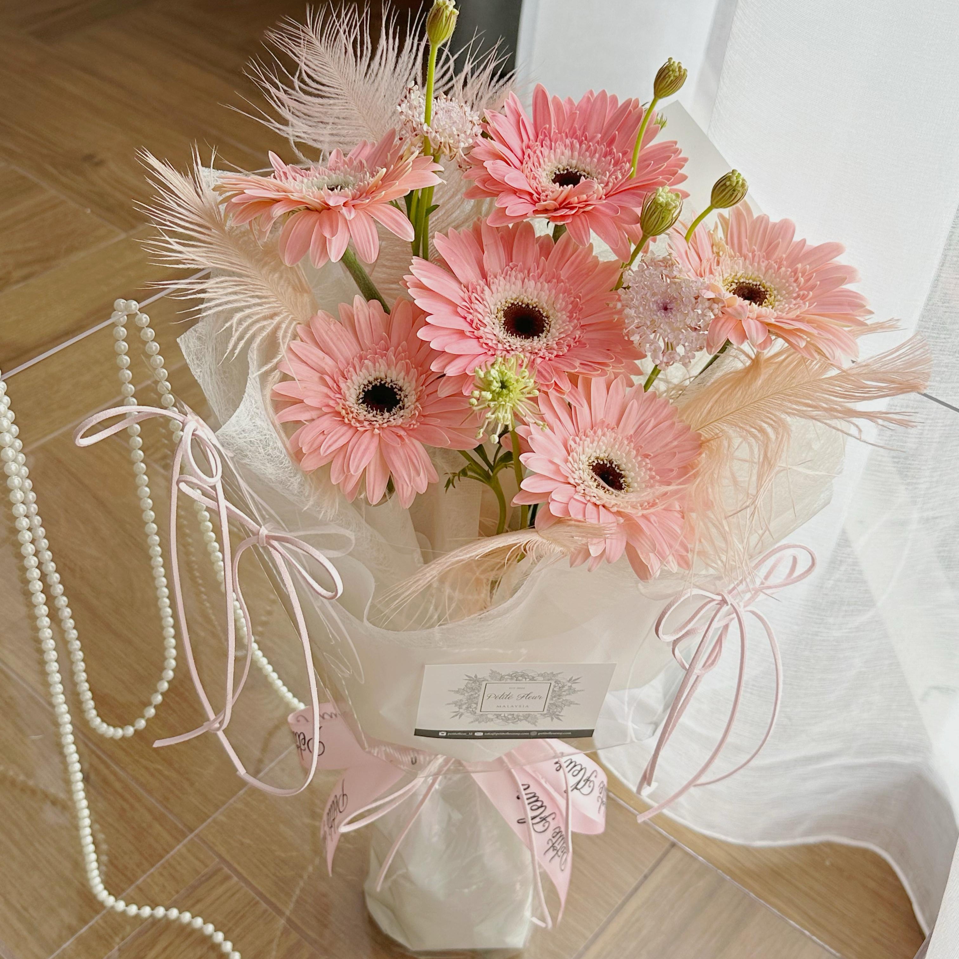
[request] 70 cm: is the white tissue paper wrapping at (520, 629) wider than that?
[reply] no
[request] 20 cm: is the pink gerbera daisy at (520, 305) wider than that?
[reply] no
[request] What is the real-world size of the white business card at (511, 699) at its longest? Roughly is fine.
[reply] It's 9 cm long.
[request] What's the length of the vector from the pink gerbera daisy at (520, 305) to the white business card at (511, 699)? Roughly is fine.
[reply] roughly 20 cm
